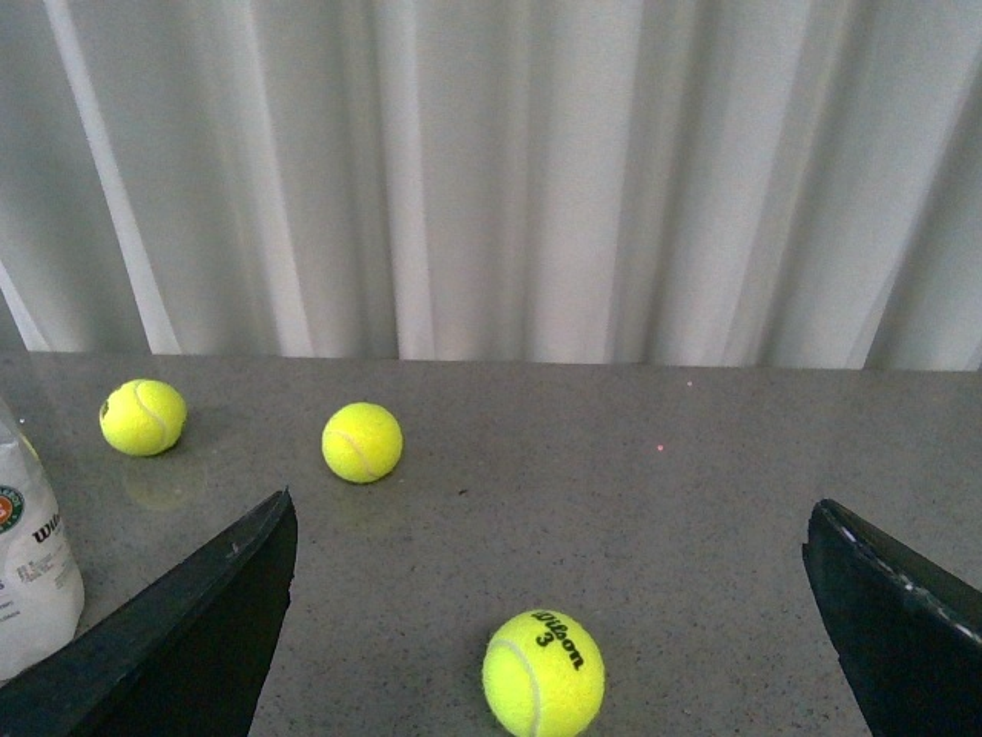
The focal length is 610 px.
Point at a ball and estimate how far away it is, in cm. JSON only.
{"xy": [543, 664], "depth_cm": 30.9}
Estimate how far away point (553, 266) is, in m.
0.664
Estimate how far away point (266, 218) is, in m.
0.623
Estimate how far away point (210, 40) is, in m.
0.551
